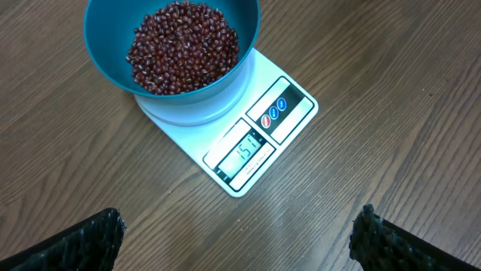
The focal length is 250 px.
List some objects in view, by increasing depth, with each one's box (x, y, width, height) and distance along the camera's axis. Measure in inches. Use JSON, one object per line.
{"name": "blue bowl", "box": [84, 0, 177, 104], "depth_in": 10.0}
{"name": "white digital kitchen scale", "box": [135, 49, 184, 148], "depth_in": 11.1}

